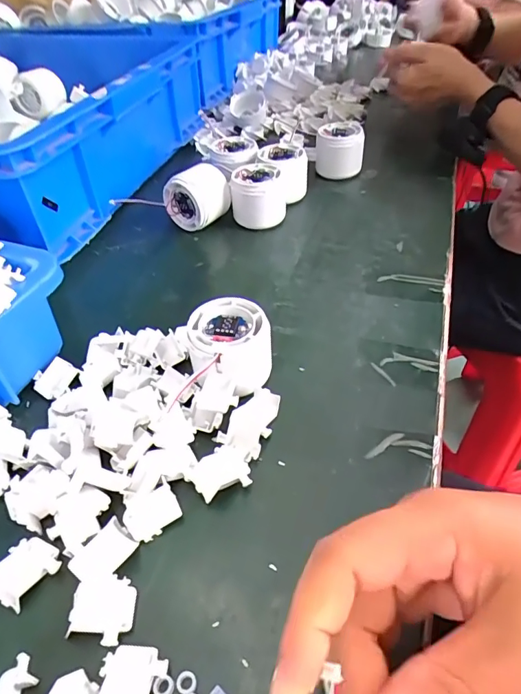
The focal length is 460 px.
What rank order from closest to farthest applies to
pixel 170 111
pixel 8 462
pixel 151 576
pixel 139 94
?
pixel 151 576, pixel 8 462, pixel 139 94, pixel 170 111

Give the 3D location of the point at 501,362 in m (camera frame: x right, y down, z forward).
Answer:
(0.402, 0.026, 0.767)

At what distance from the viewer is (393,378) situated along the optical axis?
1.114 ft

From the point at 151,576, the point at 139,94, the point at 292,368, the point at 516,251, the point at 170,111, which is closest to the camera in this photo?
the point at 151,576

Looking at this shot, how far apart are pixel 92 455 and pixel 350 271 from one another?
0.914ft

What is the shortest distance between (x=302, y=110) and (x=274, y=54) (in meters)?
0.212

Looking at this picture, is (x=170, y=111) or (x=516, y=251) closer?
(x=170, y=111)

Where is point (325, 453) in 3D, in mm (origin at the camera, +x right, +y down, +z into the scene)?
(42, 69, 298)

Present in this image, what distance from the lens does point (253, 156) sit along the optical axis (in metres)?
0.527

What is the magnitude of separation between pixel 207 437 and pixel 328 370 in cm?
10.5

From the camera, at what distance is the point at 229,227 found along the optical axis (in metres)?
0.510

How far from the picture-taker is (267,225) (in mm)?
499

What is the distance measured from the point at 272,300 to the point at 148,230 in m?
0.181

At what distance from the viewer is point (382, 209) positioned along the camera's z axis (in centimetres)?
52.5

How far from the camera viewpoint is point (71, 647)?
0.745 ft

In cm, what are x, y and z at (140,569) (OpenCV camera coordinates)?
(-6.5, 12.1, 25.1)

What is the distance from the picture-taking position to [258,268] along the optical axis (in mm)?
448

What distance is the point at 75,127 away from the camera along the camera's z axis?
42.9cm

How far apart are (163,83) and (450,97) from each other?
0.395 m

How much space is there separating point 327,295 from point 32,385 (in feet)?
0.825

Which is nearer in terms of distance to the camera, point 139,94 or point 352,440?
point 352,440

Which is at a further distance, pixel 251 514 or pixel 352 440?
pixel 352 440

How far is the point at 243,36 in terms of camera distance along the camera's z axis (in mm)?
769
